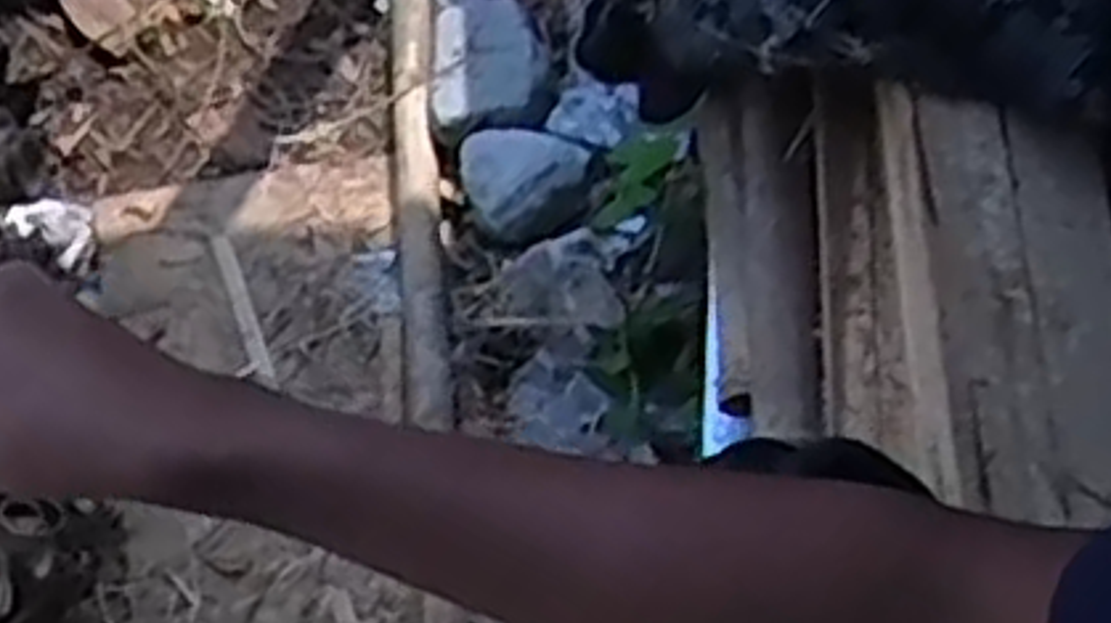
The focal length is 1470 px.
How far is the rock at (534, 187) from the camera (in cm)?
168.9
